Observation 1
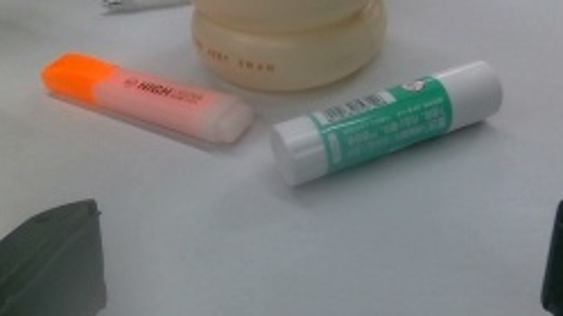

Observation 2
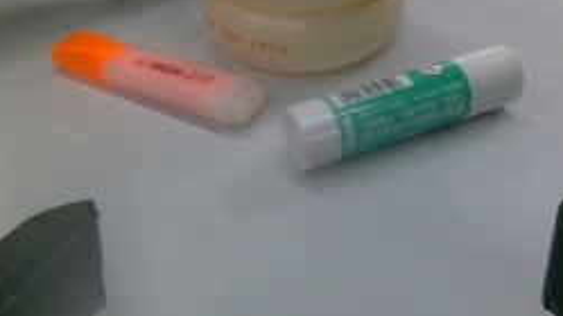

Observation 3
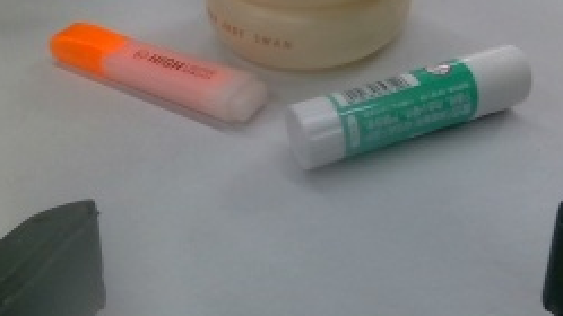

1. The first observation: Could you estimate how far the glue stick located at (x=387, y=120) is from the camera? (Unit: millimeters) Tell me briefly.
Around 189 millimetres.
